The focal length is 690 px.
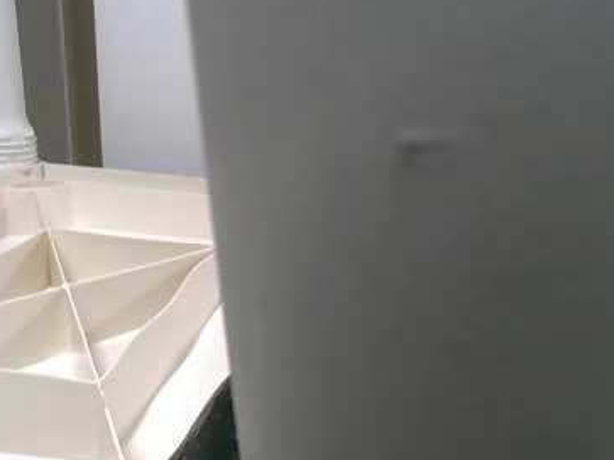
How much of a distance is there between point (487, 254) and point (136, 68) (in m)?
0.62

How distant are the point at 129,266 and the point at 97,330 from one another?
112mm

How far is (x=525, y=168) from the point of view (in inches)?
1.79

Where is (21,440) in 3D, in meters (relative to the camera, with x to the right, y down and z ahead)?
(-0.111, 0.083, 0.277)

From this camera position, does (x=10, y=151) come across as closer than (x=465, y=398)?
No

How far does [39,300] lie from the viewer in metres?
0.36

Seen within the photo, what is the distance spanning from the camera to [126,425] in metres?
0.28

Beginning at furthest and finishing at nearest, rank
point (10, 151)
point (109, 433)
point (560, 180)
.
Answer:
point (10, 151), point (109, 433), point (560, 180)

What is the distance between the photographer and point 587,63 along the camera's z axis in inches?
1.69

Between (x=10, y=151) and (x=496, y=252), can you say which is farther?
(x=10, y=151)

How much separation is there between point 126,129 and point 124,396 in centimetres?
39.5

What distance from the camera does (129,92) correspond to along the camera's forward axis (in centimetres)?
63.6

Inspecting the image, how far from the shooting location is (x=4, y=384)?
0.27m

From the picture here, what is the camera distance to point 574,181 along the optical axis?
0.04 m

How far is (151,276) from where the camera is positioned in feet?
1.33

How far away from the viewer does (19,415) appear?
27.4cm

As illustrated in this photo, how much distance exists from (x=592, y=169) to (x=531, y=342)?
1.3cm

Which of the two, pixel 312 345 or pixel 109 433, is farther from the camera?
pixel 109 433

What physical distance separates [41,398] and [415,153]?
262 millimetres

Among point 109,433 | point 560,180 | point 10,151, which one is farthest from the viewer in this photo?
point 10,151

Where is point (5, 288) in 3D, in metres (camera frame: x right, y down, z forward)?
(-0.171, 0.034, 0.414)

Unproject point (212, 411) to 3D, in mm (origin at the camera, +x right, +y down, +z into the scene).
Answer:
(-10, 20, 77)
